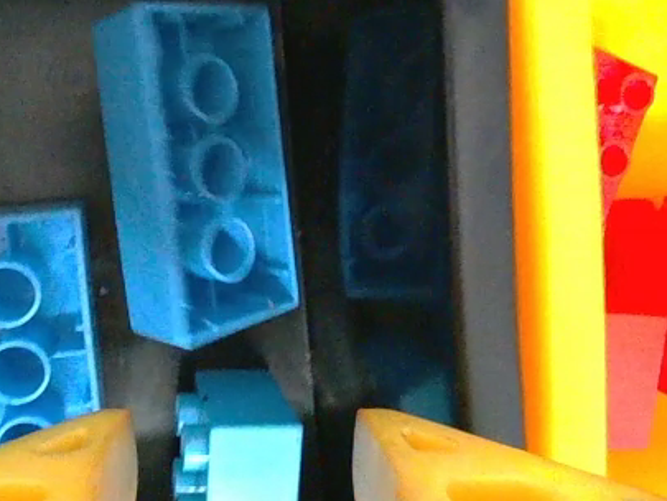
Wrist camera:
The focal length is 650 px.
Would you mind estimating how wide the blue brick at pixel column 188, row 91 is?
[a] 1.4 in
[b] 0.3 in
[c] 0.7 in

a

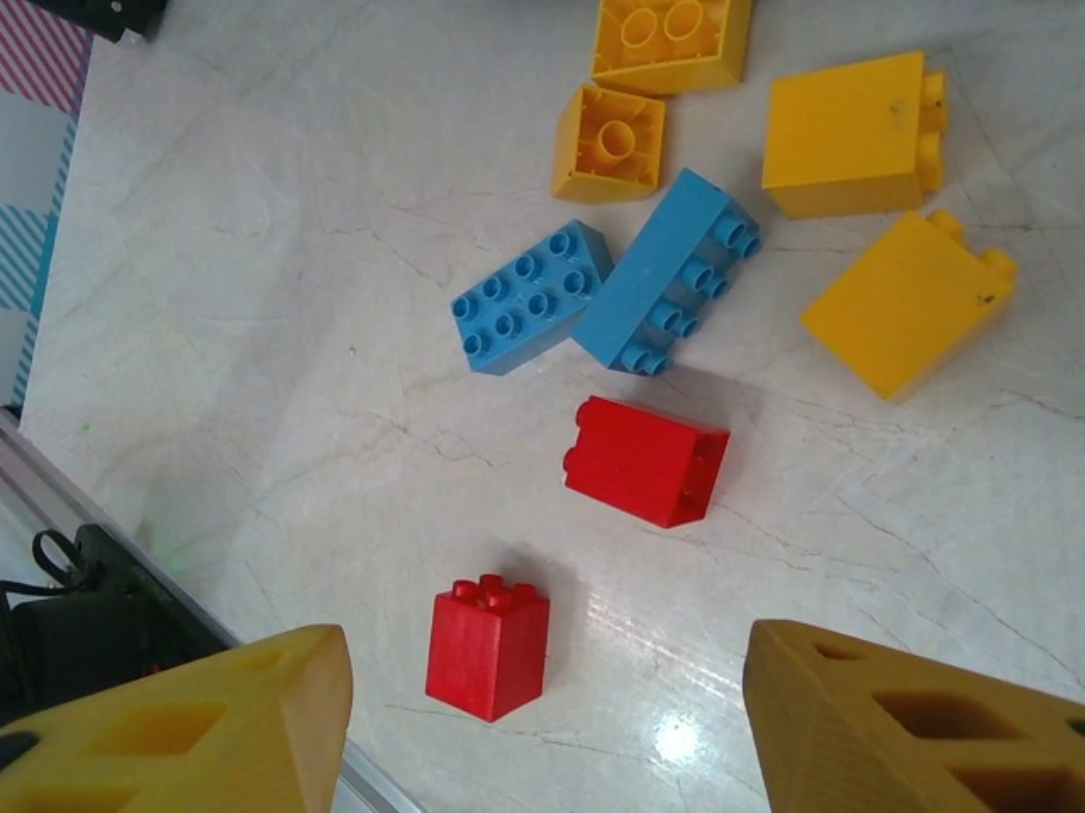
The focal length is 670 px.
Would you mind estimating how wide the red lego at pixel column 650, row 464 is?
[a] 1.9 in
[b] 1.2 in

b

